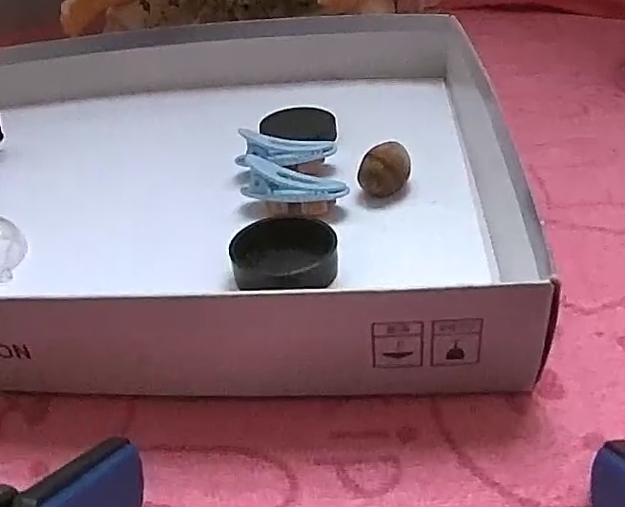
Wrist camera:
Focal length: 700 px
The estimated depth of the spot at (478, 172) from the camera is 10 in.
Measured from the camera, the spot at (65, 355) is 7 in away.
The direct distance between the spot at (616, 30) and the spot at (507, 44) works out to 3 in.
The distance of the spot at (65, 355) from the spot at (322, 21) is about 9 in.
